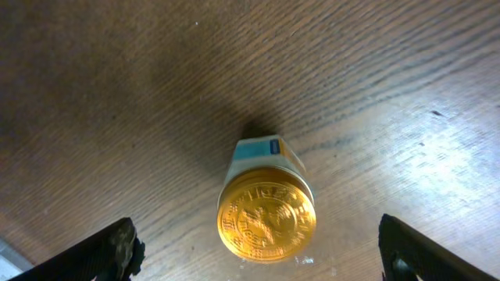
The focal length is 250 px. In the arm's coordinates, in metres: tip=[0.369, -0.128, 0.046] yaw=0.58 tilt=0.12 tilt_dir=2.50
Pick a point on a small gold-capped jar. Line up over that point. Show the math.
Small gold-capped jar: pixel (266, 215)
Spot straight below the gripper: (247, 229)
Gap right in the image ≈ 0.008 m
Gap up in the image ≈ 0.007 m
Image right, in the arm's axes = (cos(yaw), sin(yaw)) = (cos(0.58), sin(0.58)) = (0.836, 0.548)
Image up, in the arm's axes = (-sin(yaw), cos(yaw)) = (-0.548, 0.836)
Move = gap right × image right + gap up × image up = 0.008 × (0.836, 0.548) + 0.007 × (-0.548, 0.836) = (0.003, 0.010) m
Target = tip + move = (0.369, -0.128) + (0.003, 0.010) = (0.372, -0.118) m
Length of the move = √(0.003² + 0.010²) = 0.010 m
Lined up already (within 0.02 m)? 0.010 < 0.02, so yes
